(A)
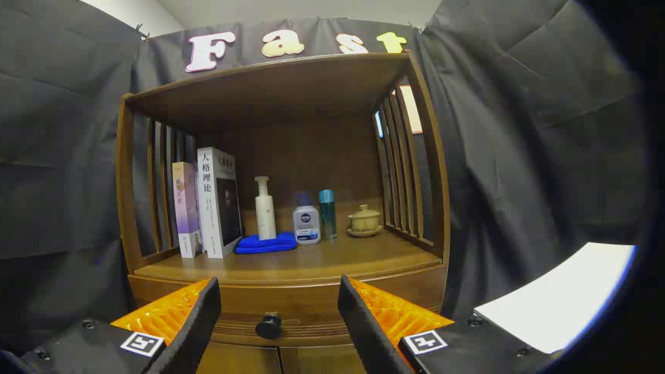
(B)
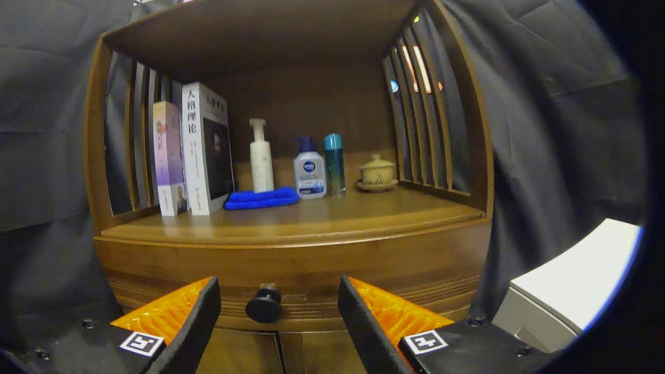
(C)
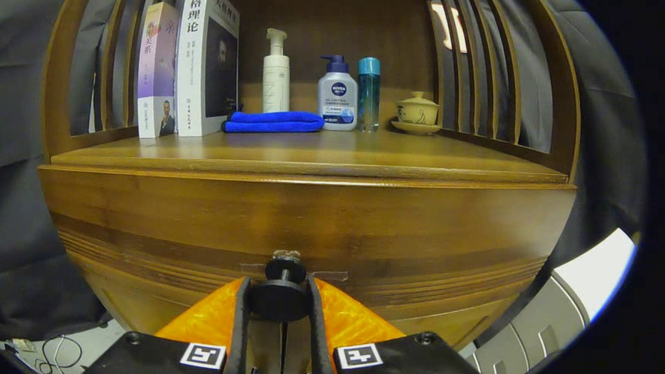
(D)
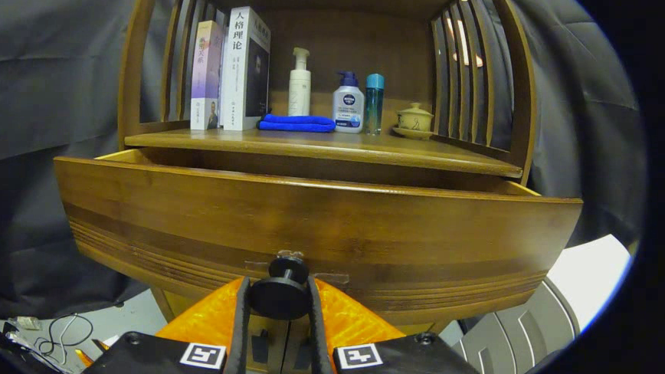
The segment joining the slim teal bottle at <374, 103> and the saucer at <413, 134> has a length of 109 mm.
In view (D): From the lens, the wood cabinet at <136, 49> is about 231 mm away.
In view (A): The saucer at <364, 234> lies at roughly 613 mm from the camera.
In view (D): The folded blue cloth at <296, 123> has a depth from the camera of 440 mm.
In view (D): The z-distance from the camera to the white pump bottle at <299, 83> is 474 mm.
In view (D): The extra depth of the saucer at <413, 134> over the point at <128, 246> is 336 mm.
